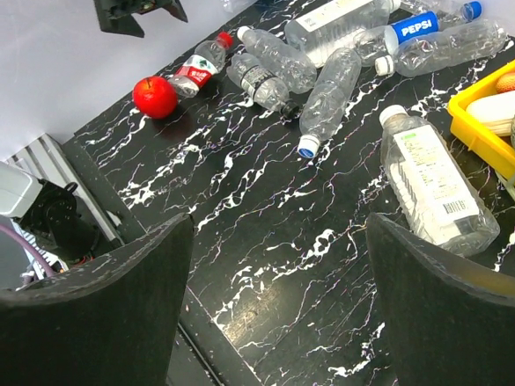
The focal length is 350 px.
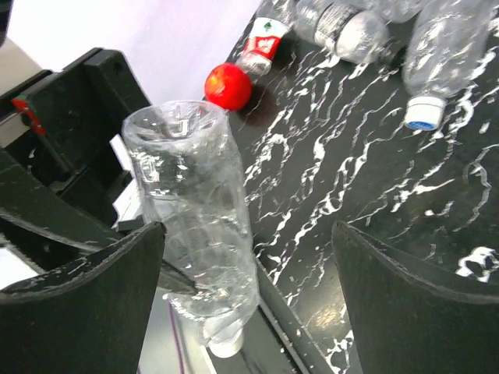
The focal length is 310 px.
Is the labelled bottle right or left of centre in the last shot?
right
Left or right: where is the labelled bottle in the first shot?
right
